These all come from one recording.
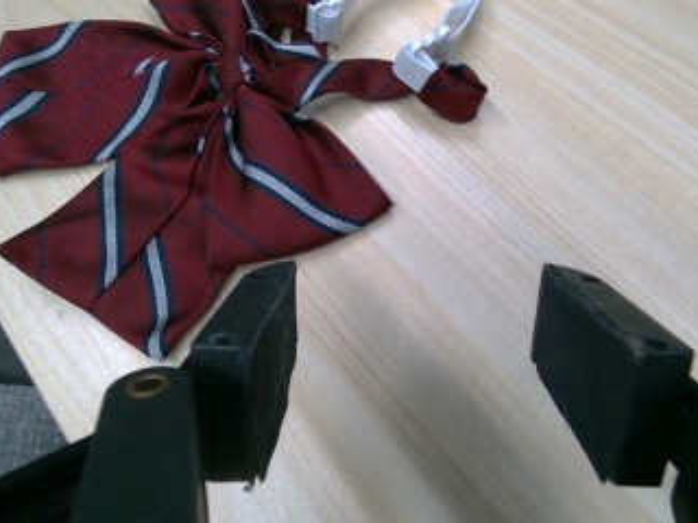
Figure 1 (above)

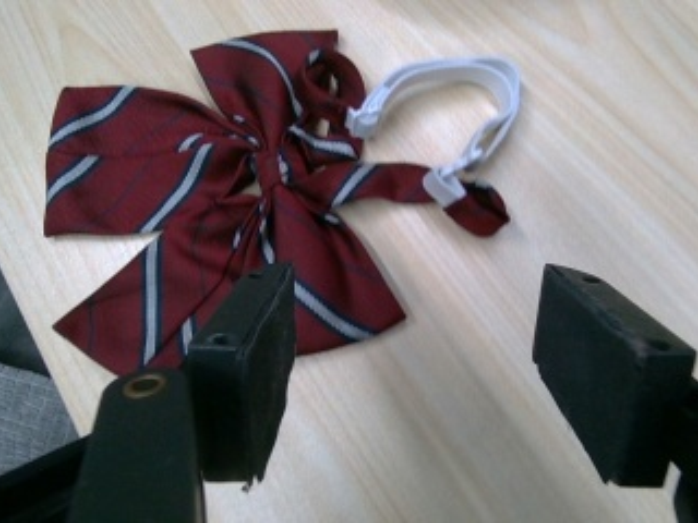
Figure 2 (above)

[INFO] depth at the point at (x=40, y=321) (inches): 7
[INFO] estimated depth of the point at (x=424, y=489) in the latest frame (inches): 6
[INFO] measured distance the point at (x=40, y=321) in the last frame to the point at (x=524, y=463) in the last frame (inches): 7
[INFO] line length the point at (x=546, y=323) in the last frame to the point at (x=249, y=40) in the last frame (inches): 6
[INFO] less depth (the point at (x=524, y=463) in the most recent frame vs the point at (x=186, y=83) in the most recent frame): point at (x=524, y=463) in the most recent frame
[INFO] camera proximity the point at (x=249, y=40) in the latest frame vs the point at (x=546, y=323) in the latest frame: point at (x=546, y=323) in the latest frame
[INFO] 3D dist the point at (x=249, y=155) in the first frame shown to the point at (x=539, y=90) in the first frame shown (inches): 4
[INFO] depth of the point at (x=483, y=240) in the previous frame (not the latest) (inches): 6
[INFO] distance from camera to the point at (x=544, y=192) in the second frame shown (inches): 7
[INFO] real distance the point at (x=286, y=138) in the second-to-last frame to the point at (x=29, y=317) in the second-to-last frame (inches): 4
